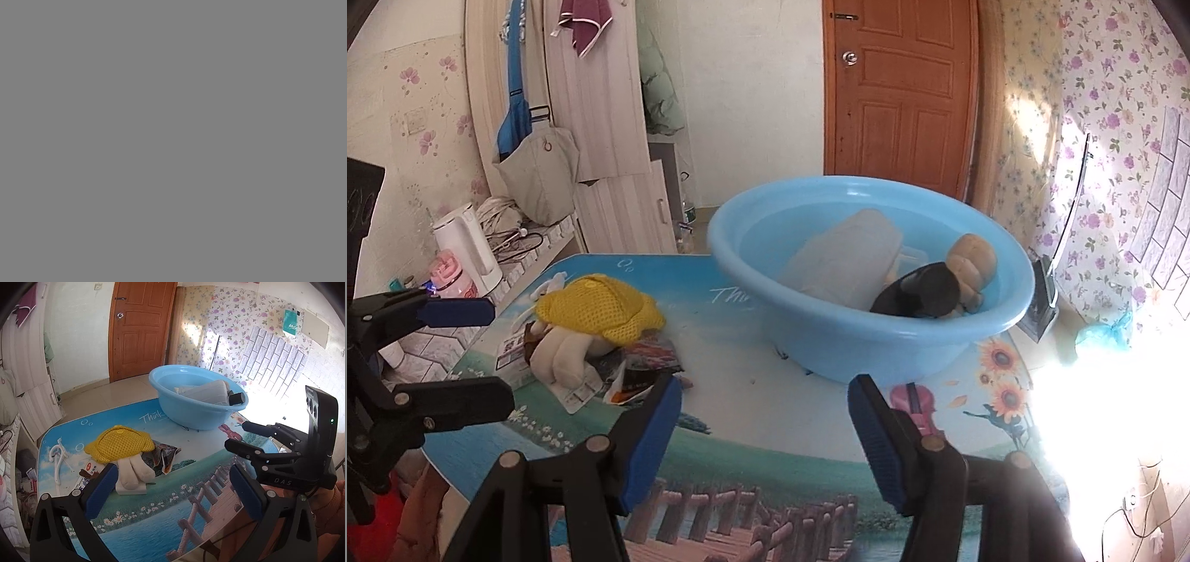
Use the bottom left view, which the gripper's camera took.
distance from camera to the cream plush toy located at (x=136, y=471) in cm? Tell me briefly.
16.3 cm, roughly.
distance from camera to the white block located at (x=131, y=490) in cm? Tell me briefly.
15.7 cm, roughly.
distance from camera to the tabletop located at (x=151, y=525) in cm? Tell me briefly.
14.6 cm, roughly.
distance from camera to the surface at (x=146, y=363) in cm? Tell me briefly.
173.7 cm, roughly.
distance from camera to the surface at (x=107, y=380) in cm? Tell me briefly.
148.1 cm, roughly.
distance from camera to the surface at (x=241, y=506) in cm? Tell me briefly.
17.6 cm, roughly.
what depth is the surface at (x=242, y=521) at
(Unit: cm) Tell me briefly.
It's roughly 15.5 cm from the lens.
